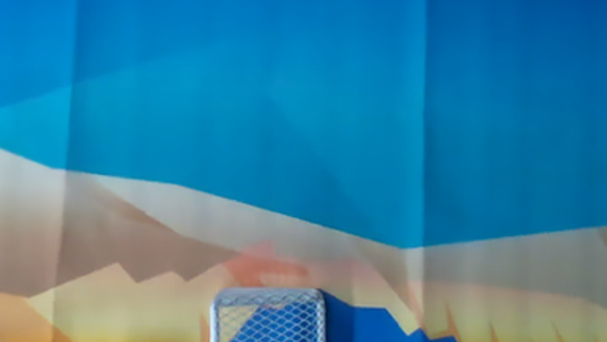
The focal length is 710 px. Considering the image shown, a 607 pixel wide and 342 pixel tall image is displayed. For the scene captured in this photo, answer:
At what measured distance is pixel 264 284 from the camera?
16.56 inches

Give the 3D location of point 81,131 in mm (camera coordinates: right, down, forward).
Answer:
(-134, -24, 424)

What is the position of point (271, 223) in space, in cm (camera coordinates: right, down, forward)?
(-1.9, 3.1, 42.4)

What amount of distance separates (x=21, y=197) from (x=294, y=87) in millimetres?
177

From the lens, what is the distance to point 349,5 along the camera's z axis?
0.438 m

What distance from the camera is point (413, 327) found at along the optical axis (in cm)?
42.2

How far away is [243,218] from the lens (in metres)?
0.424

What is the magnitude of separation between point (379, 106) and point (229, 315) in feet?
0.506

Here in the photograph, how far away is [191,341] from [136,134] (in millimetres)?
128

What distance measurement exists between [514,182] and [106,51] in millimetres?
258

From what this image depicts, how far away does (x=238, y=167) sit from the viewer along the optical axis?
0.426 m

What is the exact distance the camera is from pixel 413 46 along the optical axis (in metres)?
0.437

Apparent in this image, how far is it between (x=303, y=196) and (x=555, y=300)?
160 millimetres

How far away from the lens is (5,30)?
0.428 metres

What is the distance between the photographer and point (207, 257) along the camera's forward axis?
1.380 ft

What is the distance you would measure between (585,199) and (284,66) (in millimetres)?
195

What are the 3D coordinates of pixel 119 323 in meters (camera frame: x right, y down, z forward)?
(-0.109, 0.090, 0.414)

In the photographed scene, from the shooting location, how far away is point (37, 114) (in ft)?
1.391
